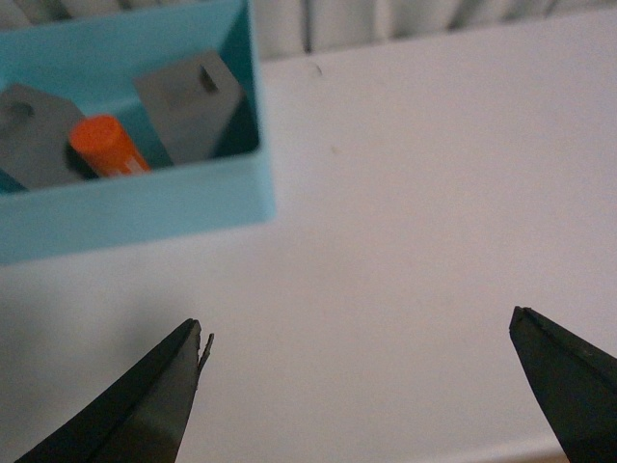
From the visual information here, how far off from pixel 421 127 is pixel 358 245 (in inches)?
6.57

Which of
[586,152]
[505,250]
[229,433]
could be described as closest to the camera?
[229,433]

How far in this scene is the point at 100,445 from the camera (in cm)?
6.1

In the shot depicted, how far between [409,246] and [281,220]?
126mm

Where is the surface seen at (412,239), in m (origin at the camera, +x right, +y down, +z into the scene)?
(0.096, 0.003, 0.360)

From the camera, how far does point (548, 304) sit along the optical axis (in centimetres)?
32.1

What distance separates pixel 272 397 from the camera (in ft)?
0.983

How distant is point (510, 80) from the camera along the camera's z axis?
456 mm

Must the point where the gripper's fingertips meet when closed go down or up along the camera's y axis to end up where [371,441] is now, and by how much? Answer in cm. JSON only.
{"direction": "down", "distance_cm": 12.8}

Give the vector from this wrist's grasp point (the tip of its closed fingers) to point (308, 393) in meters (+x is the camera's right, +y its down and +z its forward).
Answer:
(-0.009, 0.100, 0.199)

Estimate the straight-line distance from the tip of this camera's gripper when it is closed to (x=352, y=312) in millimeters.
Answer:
235

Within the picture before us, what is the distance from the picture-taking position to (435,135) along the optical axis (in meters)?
0.421

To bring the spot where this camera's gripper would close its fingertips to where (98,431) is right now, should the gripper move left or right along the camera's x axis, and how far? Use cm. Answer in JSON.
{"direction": "left", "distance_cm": 4.3}

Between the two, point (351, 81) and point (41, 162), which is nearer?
point (41, 162)

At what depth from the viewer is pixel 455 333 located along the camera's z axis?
314mm

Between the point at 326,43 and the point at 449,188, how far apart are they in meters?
0.264

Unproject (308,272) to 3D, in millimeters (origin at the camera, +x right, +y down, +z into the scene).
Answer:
(-1, 33, 351)

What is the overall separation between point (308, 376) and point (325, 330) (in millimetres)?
40

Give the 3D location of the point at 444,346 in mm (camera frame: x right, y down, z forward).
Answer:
(110, 89, 309)

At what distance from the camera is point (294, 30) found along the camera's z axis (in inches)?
18.93

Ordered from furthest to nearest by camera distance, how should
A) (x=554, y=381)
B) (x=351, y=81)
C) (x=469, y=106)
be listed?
(x=351, y=81) → (x=469, y=106) → (x=554, y=381)

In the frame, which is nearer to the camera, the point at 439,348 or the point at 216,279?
the point at 439,348

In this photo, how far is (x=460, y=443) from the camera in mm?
275

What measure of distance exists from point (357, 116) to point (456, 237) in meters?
0.184

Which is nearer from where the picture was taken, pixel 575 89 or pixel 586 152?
pixel 586 152

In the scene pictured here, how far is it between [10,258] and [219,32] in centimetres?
31.7

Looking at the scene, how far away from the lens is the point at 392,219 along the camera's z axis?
372 mm
